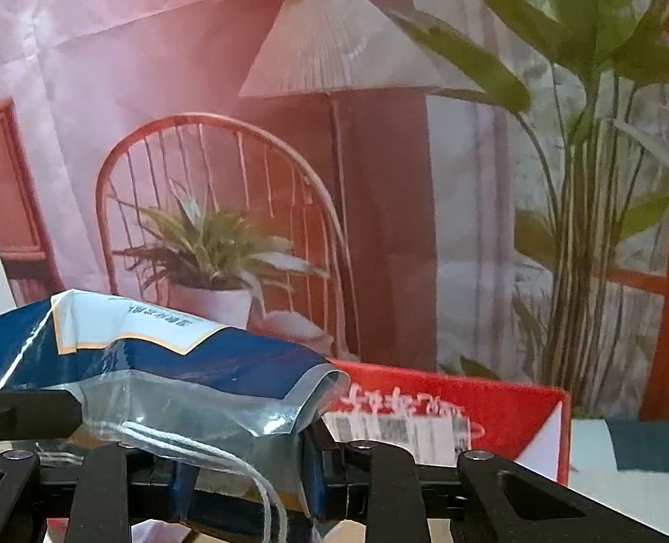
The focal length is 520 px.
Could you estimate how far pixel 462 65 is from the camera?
0.535m

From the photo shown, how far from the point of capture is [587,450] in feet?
1.587

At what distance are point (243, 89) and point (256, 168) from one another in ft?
0.349

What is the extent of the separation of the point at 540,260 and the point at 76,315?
55.1 cm

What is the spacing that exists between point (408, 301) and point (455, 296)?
0.208ft

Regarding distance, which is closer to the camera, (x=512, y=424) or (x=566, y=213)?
(x=512, y=424)

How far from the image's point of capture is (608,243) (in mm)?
553

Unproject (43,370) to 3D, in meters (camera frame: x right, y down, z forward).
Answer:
(-0.096, 0.033, 0.154)

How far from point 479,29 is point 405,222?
0.250m

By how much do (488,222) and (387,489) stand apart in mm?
559

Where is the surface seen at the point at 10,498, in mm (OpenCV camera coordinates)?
(-48, 35, 64)

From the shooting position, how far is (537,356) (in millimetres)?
649

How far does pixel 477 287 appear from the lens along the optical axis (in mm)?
644

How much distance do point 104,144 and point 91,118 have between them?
47 millimetres

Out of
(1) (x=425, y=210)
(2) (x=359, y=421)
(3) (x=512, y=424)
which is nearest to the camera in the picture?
(3) (x=512, y=424)

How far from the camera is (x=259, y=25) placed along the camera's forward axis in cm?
58.8

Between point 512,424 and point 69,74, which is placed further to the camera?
point 69,74

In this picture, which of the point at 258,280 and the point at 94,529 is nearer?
the point at 94,529

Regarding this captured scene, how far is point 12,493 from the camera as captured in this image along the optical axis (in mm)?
65

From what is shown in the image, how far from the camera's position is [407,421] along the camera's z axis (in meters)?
0.419

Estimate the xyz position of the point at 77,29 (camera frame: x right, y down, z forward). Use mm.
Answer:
(-379, -383, 679)

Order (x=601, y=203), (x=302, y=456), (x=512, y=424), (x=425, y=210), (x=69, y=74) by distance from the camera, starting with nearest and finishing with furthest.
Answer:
(x=302, y=456)
(x=512, y=424)
(x=601, y=203)
(x=425, y=210)
(x=69, y=74)

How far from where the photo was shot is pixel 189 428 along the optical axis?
0.119m
